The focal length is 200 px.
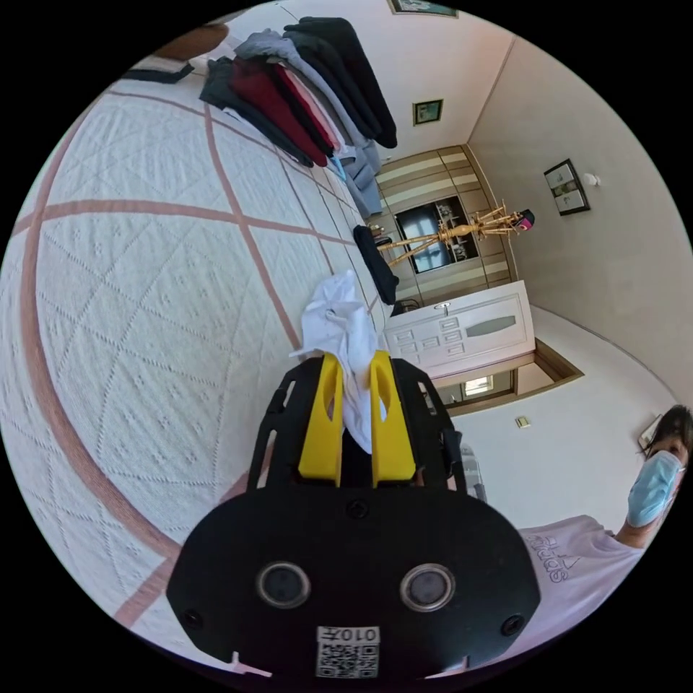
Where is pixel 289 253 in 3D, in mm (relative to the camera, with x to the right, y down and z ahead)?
(-79, -128, 234)

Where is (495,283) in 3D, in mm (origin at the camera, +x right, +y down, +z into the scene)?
(2771, -1340, 3137)

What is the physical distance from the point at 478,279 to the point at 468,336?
1.810 meters

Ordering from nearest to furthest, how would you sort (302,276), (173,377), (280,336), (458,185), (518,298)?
(173,377) < (280,336) < (302,276) < (518,298) < (458,185)

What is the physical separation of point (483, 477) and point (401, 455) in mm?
1367

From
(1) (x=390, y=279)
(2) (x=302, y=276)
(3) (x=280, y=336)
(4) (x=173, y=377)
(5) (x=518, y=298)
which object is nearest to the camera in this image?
(4) (x=173, y=377)

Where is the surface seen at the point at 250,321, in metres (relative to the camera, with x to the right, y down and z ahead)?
(-0.084, -0.027, 0.156)

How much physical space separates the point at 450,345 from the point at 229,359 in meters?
2.594

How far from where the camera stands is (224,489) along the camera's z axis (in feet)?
0.312

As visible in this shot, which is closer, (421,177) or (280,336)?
(280,336)

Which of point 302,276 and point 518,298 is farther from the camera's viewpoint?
point 518,298

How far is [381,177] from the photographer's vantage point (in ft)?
9.488

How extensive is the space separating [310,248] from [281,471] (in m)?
0.321

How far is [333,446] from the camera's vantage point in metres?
0.070

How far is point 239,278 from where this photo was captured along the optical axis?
15.2 cm

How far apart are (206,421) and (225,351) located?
50 millimetres

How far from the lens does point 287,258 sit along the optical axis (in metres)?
0.230

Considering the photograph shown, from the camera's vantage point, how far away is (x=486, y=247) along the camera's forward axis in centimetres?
290.6

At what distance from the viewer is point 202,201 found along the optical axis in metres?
0.119

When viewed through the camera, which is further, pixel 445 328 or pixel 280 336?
pixel 445 328

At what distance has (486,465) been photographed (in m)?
0.999

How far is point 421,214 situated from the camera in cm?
306.1
